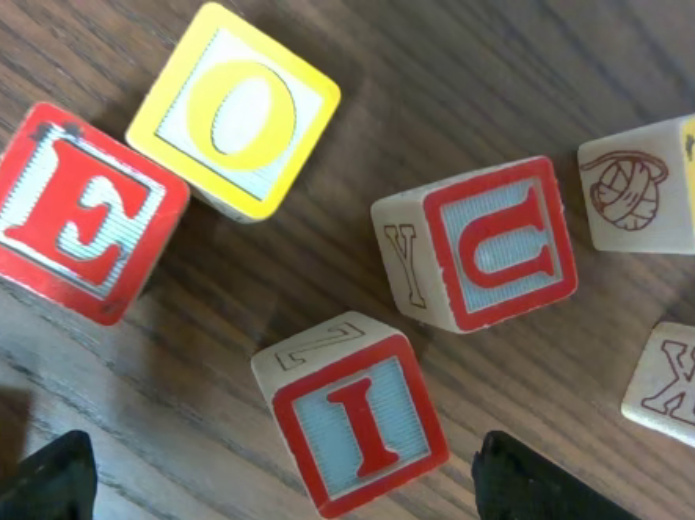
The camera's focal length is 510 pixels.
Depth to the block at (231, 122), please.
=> Roughly 3.6 inches
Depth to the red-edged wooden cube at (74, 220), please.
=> Roughly 3.5 inches
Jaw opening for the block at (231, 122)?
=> Roughly 1.2 inches
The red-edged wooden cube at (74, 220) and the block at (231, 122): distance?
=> Roughly 1.3 inches
